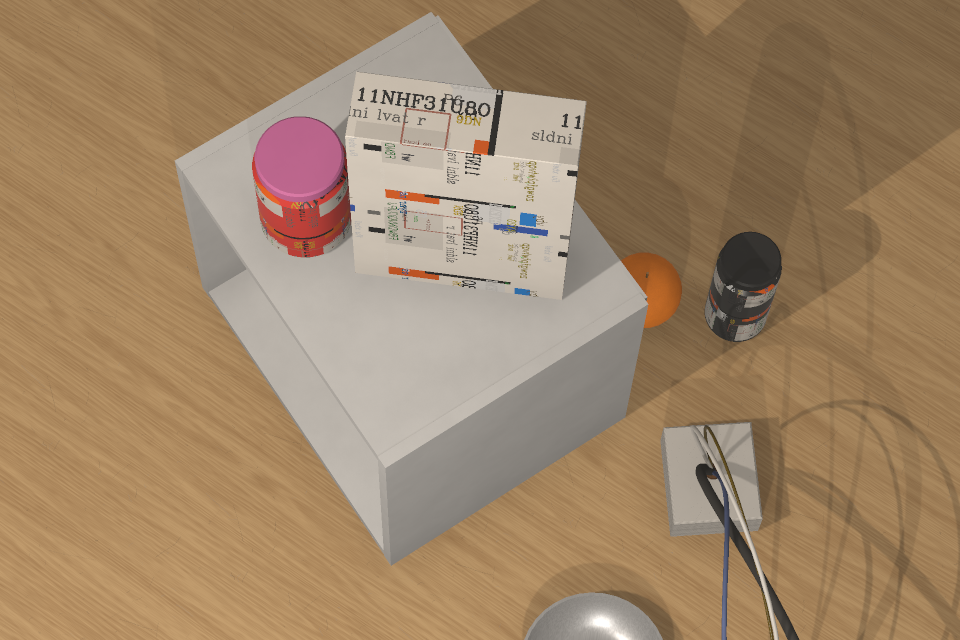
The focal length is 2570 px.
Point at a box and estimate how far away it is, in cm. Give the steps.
Position in the image: (462, 183)
Edge pixels: (348, 171), (574, 200)
Size in pixels = √((574 − 348)² + (200 − 171)²) = 228 px
Real size ≈ 19.0 cm
Depth = focal length × real size / size in pixels = 2570 × 19.0 / 228 = 214.2 cm
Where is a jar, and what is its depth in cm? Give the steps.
Position in the image: (743, 286)
Edge pixels: (713, 278), (773, 295)
Size in pixels = √((773 − 713)² + (295 − 278)²) = 62 px
Real size ≈ 6.2 cm
Depth = focal length × real size / size in pixels = 2570 × 6.2 / 62 = 257.0 cm
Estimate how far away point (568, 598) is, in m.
2.52
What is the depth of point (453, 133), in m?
2.08
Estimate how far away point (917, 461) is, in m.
2.61
